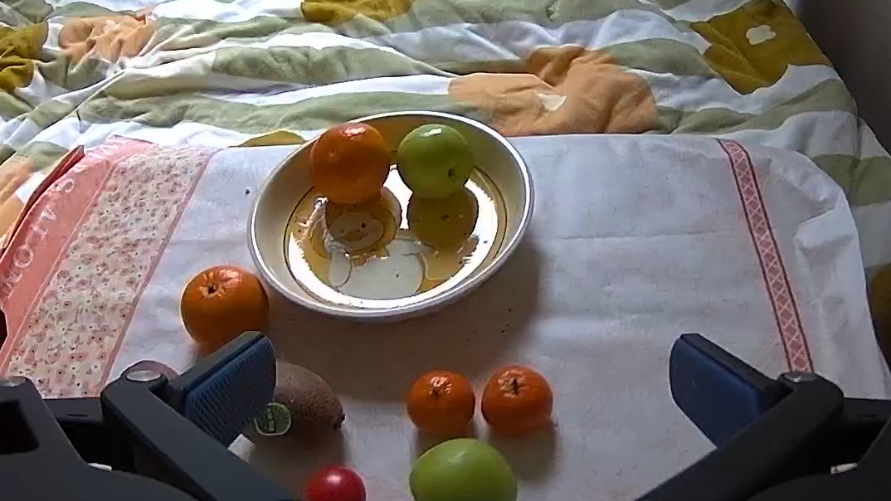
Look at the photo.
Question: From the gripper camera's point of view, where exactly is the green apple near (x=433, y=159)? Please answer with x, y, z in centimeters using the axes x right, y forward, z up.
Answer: (-2.3, 43.5, 2.3)

